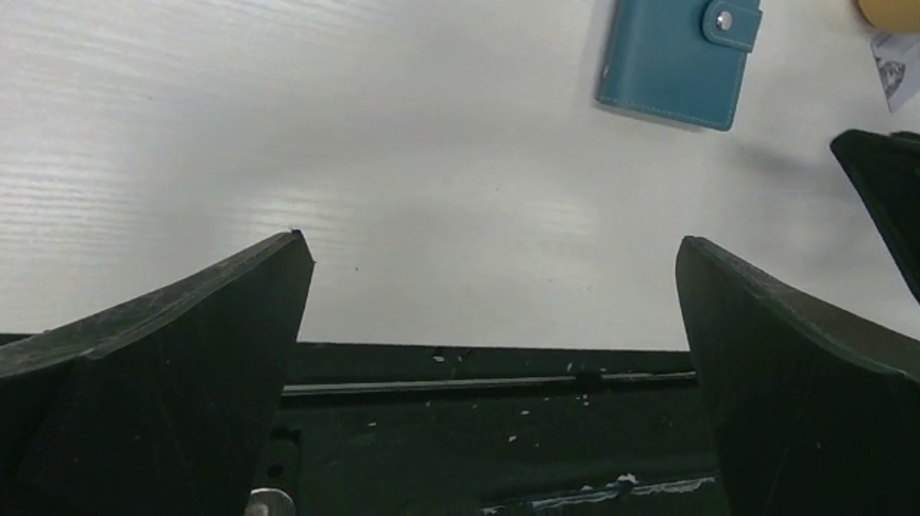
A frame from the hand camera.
Query: Give the along-axis distance from the fingertip plane to the teal wallet at pixel (x=687, y=23). A rough figure will do.
Result: 16 cm
Query: am I lined up on the teal wallet at pixel (x=687, y=23) to within 4.5 cm
Return a boolean.
Result: false
